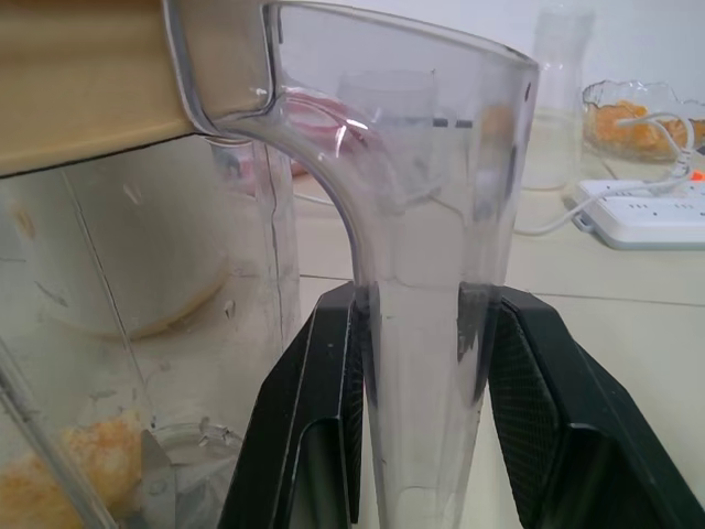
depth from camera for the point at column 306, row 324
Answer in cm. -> 7.2cm
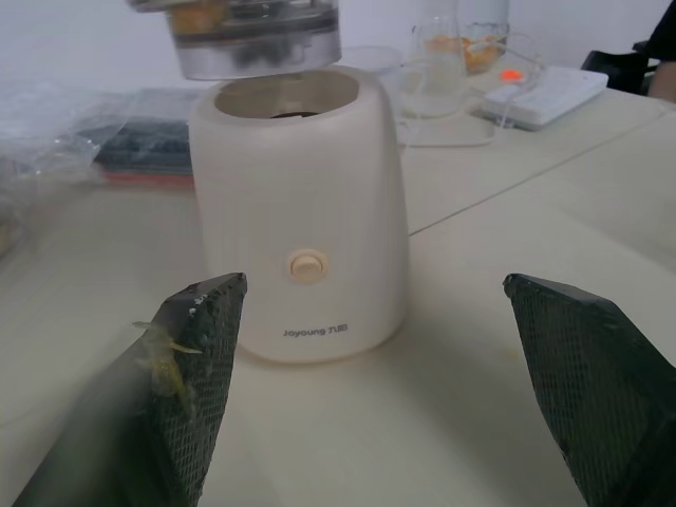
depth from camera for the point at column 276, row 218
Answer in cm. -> 20.7cm
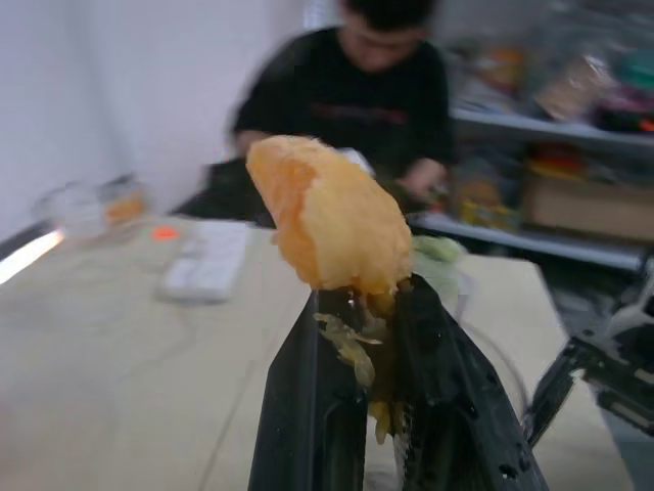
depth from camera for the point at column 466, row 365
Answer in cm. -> 6.7cm
